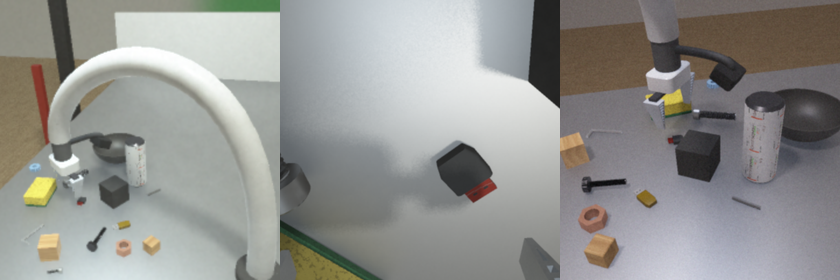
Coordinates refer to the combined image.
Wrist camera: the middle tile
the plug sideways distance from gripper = 2.7 cm right
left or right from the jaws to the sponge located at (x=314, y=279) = left
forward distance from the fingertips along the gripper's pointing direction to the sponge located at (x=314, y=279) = 1.5 cm
